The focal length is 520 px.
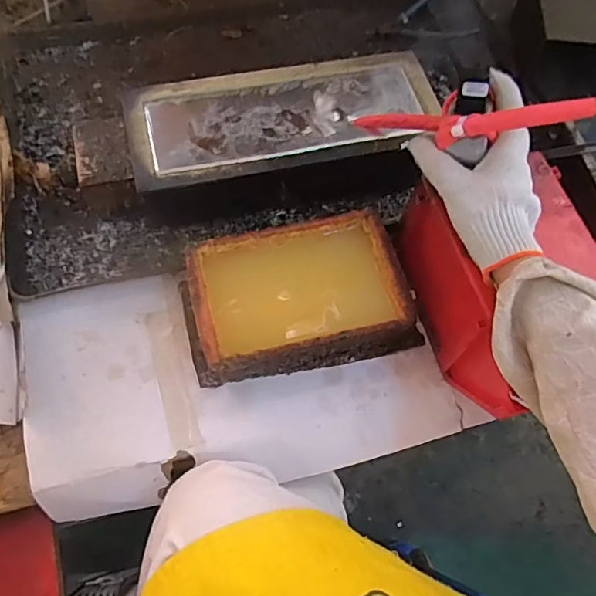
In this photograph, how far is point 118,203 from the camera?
57.0 centimetres

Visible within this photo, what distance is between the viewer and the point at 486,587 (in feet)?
3.769

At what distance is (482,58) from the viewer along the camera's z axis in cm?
77.6

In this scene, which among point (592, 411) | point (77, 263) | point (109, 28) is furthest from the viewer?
point (109, 28)

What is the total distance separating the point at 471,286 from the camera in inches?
18.08

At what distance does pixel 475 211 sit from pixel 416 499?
0.973 m

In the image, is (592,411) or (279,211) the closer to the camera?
(592,411)

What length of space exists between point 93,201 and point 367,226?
11.73 inches

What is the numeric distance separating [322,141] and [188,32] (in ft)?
1.064

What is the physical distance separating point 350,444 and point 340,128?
0.329 metres

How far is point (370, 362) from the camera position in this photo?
53.2 centimetres

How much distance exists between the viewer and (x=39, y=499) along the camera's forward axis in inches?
18.50

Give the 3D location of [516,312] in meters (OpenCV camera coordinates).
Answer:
(0.169, 0.011, 0.405)

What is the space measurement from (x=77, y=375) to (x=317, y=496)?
26.6 cm

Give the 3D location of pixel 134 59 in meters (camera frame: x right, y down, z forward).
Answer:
(-0.221, -0.324, 0.708)

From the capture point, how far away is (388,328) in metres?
0.487

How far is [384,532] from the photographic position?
46.98 inches

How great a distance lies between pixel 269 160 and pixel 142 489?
344mm

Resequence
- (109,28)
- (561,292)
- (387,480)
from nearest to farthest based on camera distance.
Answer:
(561,292)
(109,28)
(387,480)

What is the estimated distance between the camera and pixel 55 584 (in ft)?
1.636

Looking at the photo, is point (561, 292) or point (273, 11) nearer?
point (561, 292)

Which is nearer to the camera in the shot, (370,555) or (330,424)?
(370,555)

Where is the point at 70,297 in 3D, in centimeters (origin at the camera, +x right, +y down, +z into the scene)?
(-23.7, 0.0, 54.5)
